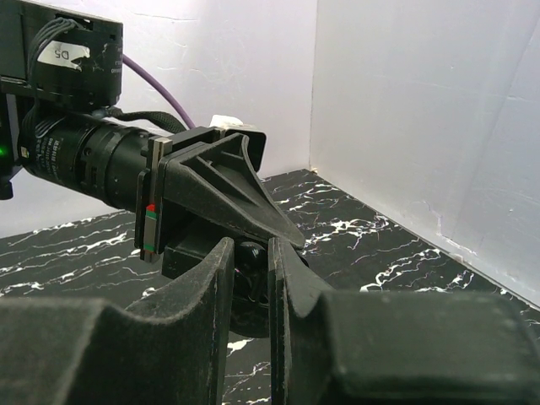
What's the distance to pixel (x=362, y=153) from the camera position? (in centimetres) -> around 67.8 centimeters
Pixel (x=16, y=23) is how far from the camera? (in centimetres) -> around 18.6 centimeters
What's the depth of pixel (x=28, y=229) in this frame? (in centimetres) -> around 58.4 centimeters
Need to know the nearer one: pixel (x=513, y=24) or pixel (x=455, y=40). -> pixel (x=513, y=24)
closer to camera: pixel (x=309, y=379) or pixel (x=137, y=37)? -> pixel (x=309, y=379)
